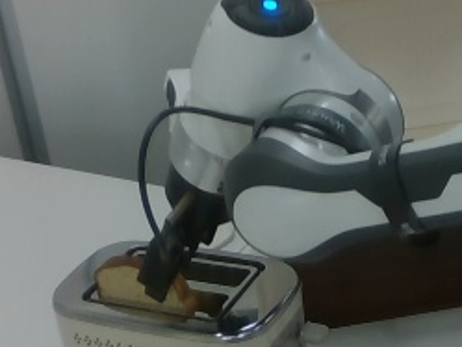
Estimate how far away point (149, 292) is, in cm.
108.5
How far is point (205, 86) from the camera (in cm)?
88.8
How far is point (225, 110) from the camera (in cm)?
89.1
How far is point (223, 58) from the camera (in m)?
0.860
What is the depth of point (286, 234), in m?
0.829
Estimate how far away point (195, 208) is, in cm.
100.1
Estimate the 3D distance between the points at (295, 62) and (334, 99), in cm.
4.1
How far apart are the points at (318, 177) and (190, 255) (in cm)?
28.0
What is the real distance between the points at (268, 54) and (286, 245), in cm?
14.4
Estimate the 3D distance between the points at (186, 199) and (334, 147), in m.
0.205
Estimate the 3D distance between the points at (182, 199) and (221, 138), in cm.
10.0
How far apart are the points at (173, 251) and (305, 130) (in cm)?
22.3
